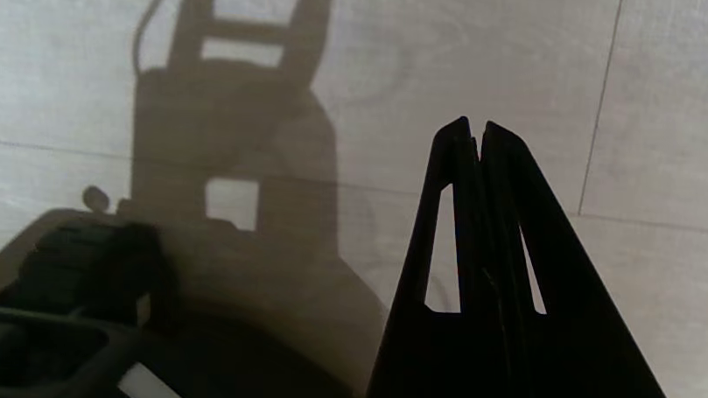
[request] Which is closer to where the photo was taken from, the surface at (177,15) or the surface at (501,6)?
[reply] the surface at (501,6)
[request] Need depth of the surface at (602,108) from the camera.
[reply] about 42.2 centimetres
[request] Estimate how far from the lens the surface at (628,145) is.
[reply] about 42.8 centimetres
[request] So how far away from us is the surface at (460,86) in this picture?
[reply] about 44.4 centimetres
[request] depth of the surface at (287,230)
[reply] about 53.2 centimetres
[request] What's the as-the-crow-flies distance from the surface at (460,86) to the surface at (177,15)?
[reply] about 24.2 centimetres
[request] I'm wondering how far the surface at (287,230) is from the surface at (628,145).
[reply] about 30.8 centimetres
